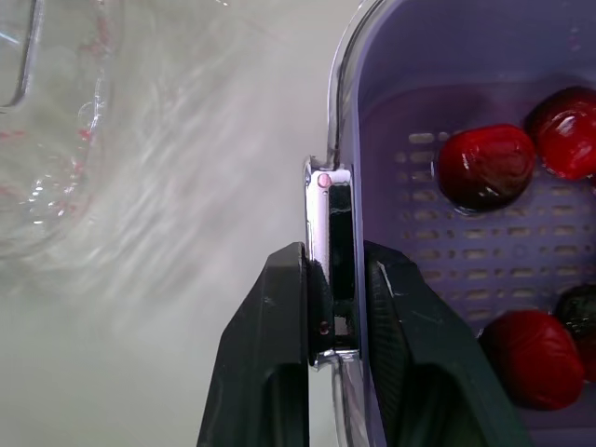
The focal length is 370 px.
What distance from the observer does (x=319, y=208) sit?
0.259ft

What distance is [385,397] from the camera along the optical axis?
0.069 m

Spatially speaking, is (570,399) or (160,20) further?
(160,20)

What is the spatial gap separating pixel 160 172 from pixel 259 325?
0.120 meters

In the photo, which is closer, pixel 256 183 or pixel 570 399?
pixel 570 399

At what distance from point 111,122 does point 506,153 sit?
0.162 meters

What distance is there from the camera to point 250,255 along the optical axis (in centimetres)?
15.9

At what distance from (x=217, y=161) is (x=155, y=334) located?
0.265 ft

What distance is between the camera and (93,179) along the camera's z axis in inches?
6.42

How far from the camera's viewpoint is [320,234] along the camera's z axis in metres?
0.079

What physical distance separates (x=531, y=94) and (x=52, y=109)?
20.5 centimetres

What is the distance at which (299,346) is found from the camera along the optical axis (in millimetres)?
60

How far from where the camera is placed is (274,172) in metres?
0.161

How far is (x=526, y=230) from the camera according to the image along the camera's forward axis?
0.140 meters

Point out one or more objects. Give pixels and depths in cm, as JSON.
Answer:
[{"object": "colander", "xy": [446, 237], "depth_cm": 14.1}]

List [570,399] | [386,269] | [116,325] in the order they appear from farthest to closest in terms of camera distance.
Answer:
[116,325]
[570,399]
[386,269]

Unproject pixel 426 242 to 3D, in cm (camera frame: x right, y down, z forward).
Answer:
(4.9, 0.6, 14.1)

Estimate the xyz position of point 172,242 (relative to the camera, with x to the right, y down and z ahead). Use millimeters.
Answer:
(-56, 7, 161)
